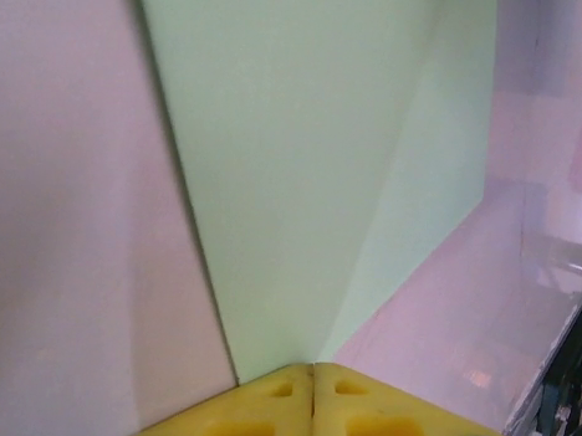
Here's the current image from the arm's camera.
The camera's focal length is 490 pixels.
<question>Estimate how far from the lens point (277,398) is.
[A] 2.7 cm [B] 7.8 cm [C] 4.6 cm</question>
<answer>B</answer>
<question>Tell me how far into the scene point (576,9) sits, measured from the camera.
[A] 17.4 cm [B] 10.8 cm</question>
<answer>A</answer>
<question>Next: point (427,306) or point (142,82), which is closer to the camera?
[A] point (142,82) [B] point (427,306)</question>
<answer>A</answer>
